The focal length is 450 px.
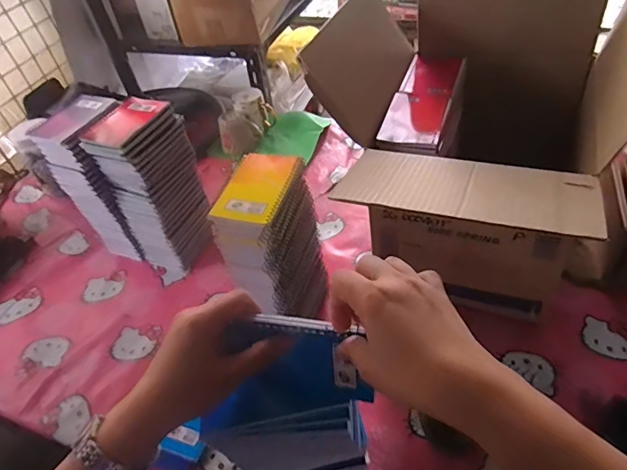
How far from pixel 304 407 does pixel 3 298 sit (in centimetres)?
75.3

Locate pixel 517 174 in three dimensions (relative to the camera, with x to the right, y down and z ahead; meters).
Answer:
(0.233, -0.068, 0.500)

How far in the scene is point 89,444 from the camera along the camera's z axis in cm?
32.8

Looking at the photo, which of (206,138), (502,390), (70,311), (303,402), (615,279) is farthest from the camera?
(206,138)

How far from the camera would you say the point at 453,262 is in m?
0.68

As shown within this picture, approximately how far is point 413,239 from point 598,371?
0.33 m

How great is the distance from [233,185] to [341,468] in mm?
365

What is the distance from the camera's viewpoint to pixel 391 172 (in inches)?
20.78

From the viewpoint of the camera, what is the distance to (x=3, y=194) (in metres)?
1.11

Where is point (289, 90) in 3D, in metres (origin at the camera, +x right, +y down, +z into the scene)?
(-0.071, -0.447, 1.423)

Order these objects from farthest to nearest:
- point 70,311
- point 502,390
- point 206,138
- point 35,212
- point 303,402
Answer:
point 206,138
point 35,212
point 70,311
point 303,402
point 502,390

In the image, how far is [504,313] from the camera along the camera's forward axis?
70.6cm

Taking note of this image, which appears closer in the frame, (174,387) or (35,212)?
(174,387)

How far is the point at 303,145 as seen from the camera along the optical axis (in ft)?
3.70

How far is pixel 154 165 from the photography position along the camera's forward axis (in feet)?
2.51

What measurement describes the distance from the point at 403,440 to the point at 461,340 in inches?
16.09

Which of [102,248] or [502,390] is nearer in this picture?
[502,390]

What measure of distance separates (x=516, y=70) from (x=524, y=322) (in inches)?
16.61

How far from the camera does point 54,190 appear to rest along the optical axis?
42.91 inches

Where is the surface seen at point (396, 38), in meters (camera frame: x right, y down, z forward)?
(0.139, -0.324, 0.750)

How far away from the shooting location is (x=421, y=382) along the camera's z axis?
0.26 meters

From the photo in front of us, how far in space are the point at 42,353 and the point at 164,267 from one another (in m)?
0.24
